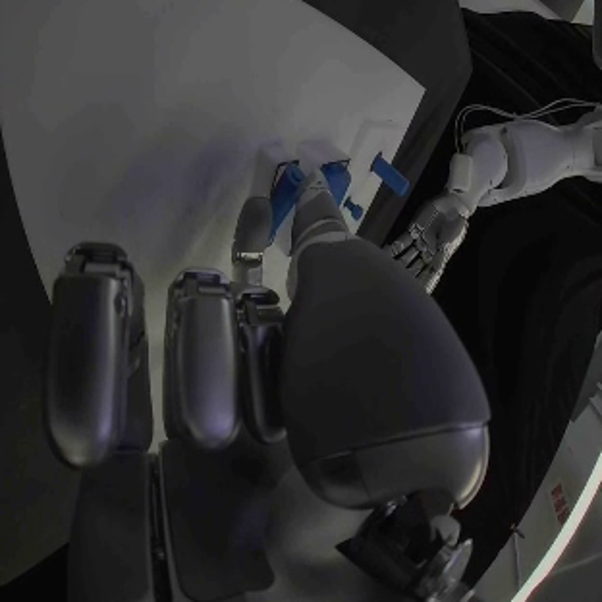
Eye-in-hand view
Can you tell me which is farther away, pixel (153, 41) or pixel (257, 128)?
pixel (257, 128)
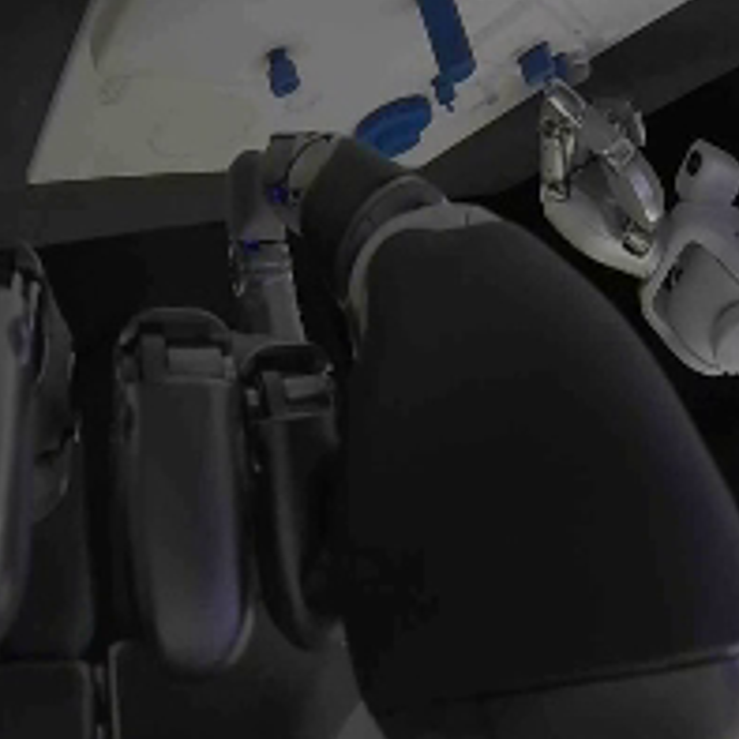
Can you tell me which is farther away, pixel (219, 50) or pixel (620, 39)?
pixel (620, 39)
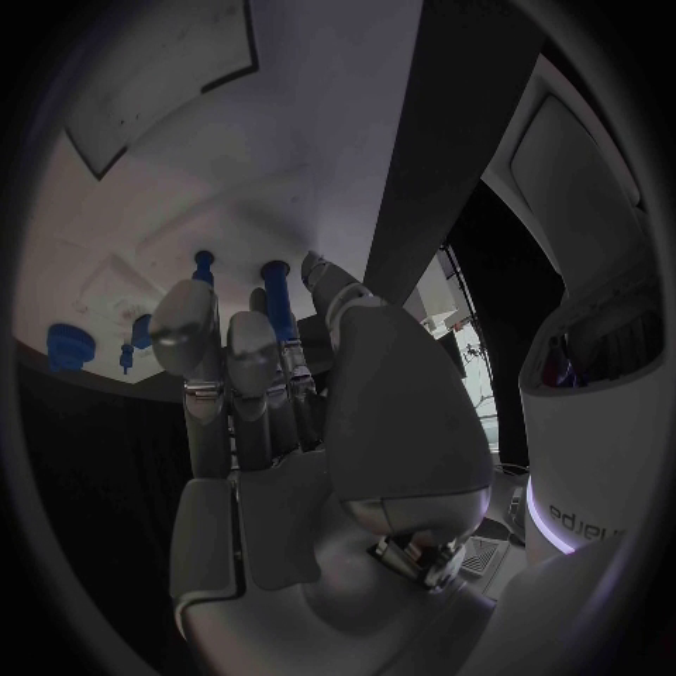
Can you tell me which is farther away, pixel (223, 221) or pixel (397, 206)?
pixel (397, 206)
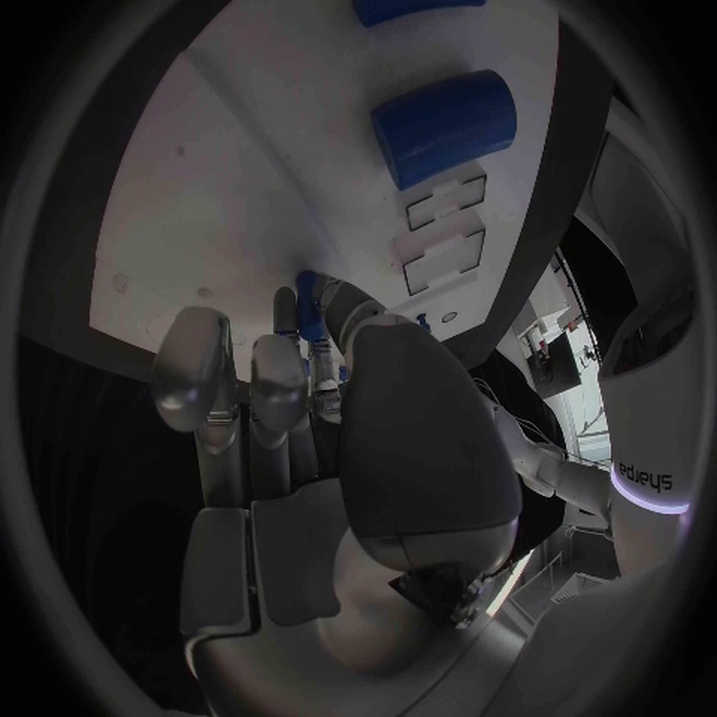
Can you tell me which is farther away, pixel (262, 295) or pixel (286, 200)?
pixel (262, 295)
